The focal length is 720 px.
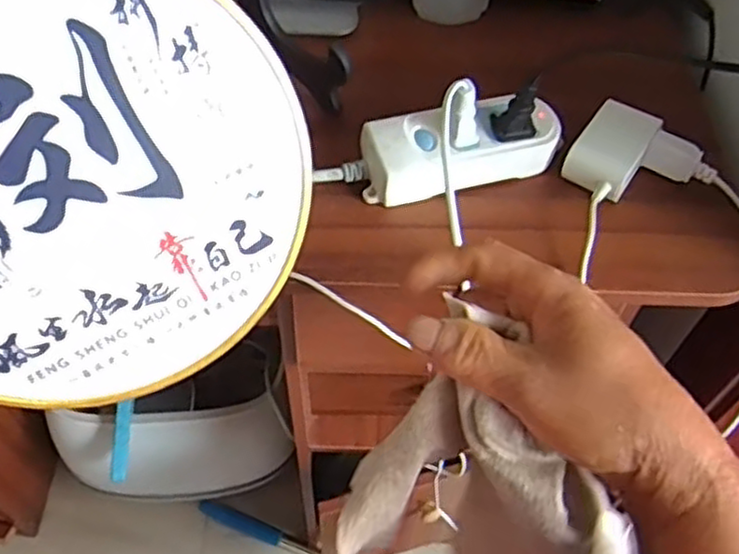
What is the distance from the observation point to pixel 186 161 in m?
0.299

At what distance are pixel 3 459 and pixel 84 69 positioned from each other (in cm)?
75.7

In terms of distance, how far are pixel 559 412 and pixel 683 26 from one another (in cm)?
42.8

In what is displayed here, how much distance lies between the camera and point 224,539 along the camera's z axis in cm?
101.2

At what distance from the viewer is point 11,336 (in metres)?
0.301

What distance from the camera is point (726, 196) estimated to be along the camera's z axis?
47.3cm

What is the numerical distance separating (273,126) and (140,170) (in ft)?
0.189

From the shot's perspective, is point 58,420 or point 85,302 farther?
point 58,420

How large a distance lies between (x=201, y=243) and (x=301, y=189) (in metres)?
0.050

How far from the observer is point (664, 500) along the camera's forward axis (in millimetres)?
272

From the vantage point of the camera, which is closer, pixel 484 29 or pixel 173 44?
pixel 173 44

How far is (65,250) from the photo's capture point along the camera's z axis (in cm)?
29.5

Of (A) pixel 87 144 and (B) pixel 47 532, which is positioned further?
(B) pixel 47 532

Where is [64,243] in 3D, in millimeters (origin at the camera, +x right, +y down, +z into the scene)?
(-124, -14, 294)

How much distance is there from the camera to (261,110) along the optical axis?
0.988ft

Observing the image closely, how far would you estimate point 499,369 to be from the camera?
0.289 m

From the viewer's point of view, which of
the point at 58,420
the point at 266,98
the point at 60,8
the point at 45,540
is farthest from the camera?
the point at 45,540

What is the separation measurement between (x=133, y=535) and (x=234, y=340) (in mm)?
811

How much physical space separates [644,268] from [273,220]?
24.6 centimetres

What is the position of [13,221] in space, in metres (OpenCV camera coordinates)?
(-0.140, -0.022, 0.283)

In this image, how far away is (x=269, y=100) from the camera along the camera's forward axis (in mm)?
301

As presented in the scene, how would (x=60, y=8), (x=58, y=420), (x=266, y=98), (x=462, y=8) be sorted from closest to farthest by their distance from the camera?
(x=60, y=8), (x=266, y=98), (x=462, y=8), (x=58, y=420)

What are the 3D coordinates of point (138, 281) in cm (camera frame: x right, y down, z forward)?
(-10.0, 0.2, 31.1)
